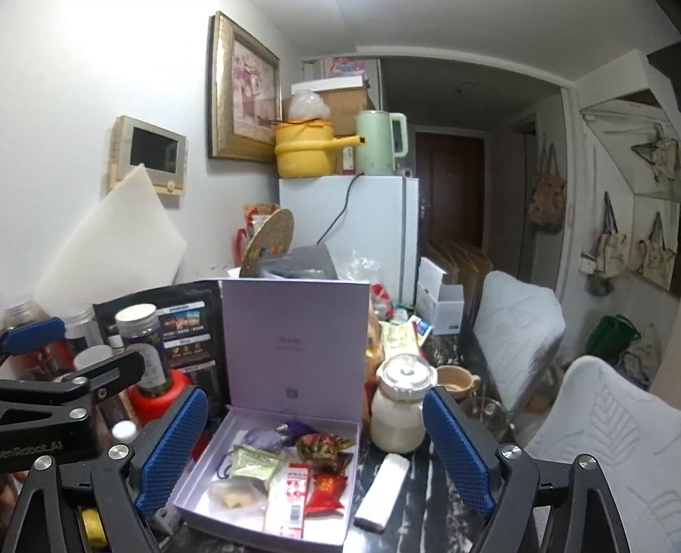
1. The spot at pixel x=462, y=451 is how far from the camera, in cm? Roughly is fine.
About 8 cm.
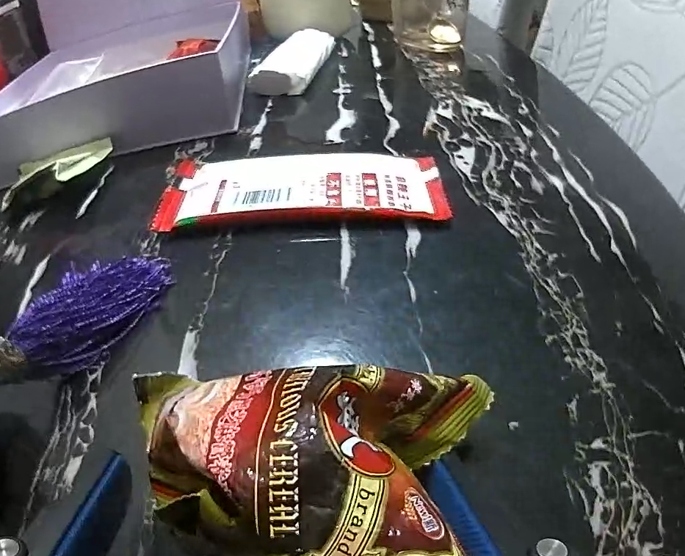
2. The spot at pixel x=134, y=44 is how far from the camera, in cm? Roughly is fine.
About 41 cm.
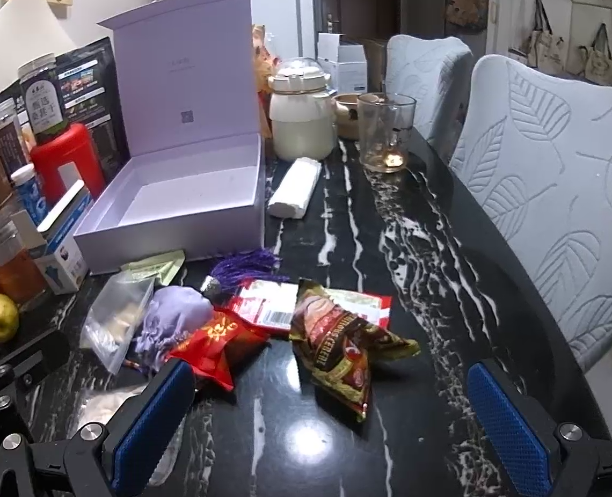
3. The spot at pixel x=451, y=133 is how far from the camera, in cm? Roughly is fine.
About 63 cm.
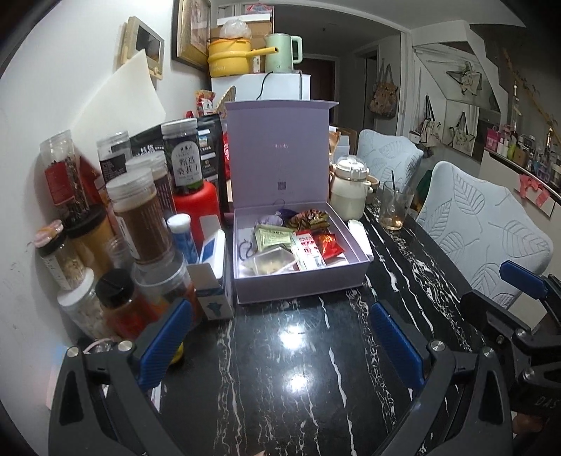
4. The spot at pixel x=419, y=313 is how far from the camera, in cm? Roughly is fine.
About 30 cm.
